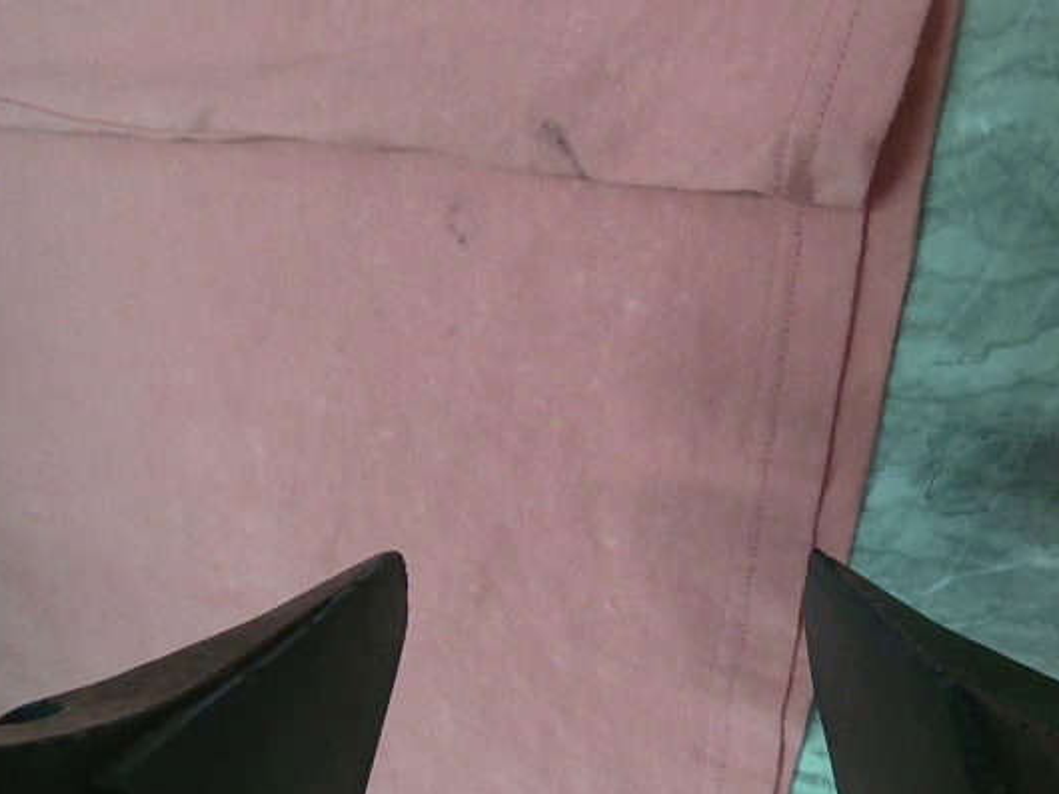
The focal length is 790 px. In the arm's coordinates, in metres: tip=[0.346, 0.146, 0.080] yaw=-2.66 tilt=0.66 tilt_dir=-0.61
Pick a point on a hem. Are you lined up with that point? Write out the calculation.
Hem: pixel (788, 479)
Going straight down, the gripper lands at: (695, 476)
Gap right in the picture ≈ 0.025 m
Gap up in the picture ≈ 0.002 m
Picture right, in the arm's axes = (cos(yaw), sin(yaw)) = (cos(-2.66), sin(-2.66)) = (-0.886, -0.463)
Picture up, in the arm's axes = (-sin(yaw), cos(yaw)) = (0.463, -0.886)
Move = gap right × picture right + gap up × picture up = 0.025 × (-0.886, -0.463) + 0.002 × (0.463, -0.886) = (-0.021, -0.013) m
New position = tip + move = (0.346, 0.146) + (-0.021, -0.013) = (0.325, 0.133) m
Distance to move = √((-0.021)² + (-0.013)²) = 0.025 m
Lined up (within 0.02 m)? 0.025 ≥ 0.02, so no
